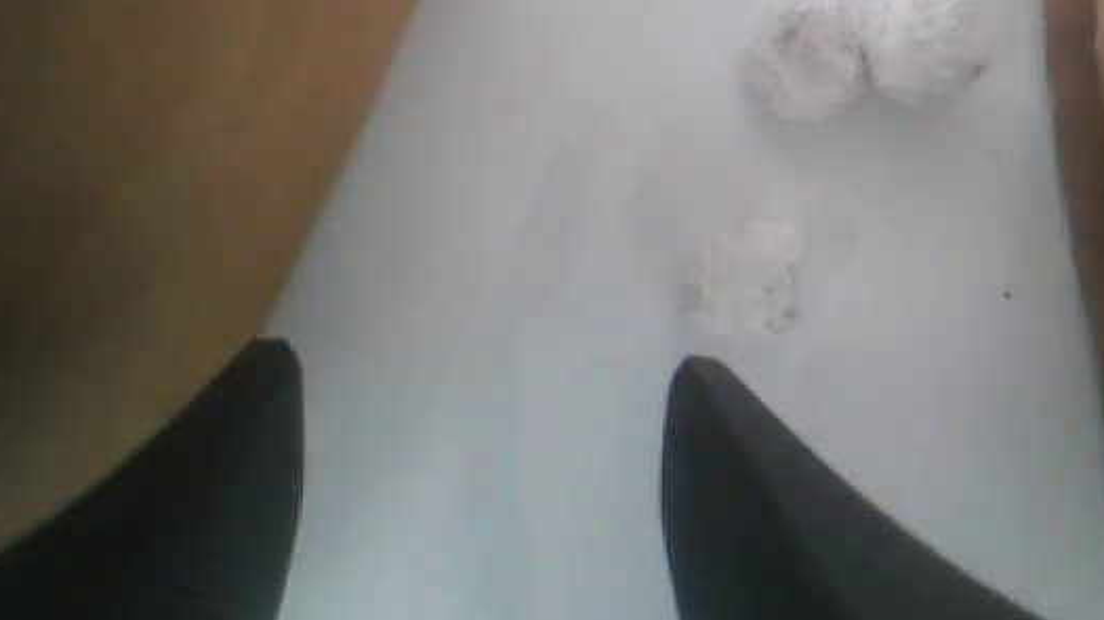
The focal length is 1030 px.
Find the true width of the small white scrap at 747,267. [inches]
0.6 inches
